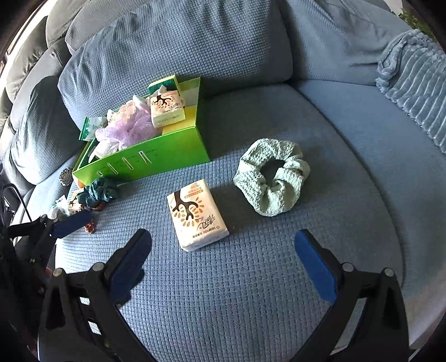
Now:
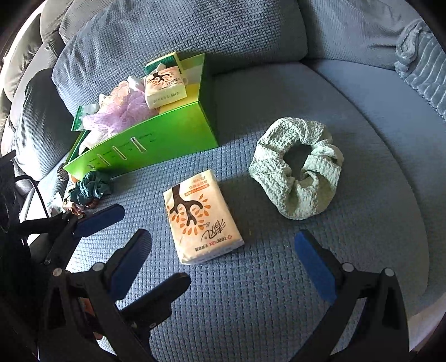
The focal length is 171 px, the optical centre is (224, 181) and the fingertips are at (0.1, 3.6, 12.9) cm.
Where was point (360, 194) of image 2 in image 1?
[323, 197]
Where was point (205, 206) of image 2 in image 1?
[200, 205]
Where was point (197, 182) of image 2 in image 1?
[194, 188]
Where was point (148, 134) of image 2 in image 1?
[154, 150]
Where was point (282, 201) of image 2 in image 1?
[257, 202]
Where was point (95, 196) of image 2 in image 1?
[103, 199]
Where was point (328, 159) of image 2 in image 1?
[293, 171]
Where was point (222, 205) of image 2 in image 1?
[213, 204]
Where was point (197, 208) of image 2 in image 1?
[194, 207]
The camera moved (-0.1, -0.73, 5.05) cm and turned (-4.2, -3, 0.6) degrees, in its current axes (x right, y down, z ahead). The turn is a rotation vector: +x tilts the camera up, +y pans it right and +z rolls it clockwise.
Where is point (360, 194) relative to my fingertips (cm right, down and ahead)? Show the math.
Match in image 1: (323, 197)
Lens distortion: too large to triangulate
Estimated depth ≈ 13.4 cm
Right of the camera ≈ 13.9 cm
Down from the camera ≈ 1.3 cm
From the fingertips = (right, down, depth) − fingertips = (13.9, 1.3, 13.4) − (0.1, 3.6, 12.9) = (13.8, -2.3, 0.5) cm
Would closing now pinch that exact spot? no
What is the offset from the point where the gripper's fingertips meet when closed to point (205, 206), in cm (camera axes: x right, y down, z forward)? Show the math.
Match in image 1: (200, 205)
Lens distortion: small
Corrected for the turn = (200, 205) rotated by (4.2, 3, -0.6) degrees = (209, 192)
Disparity in y = 192 − 206 = -14 px
Pixels from centre = 192 − 181 = 11 px
Depth = (focal length × move down − pixels from centre × move ahead) / disparity = (171 × (-0.73) − 11 × 5.05) / (-14) = (-124.83 − 55.55) / (-14) = -180.38 / (-14) = 12.9 cm
Right of the camera = (x − centre x) × depth / focal length = (205 − 224) × 12.9 / 171 = -1.4 cm
Down from the camera = (y − centre y) × depth / focal length = (206 − 181) × 12.9 / 171 = 1.9 cm
From the fingertips = (right, down, depth) − fingertips = (-1.4, 1.9, 12.9) − (0.1, 3.6, 12.9) = (-1.5, -1.7, 0.0) cm
Would closing now pinch that exact spot? maybe
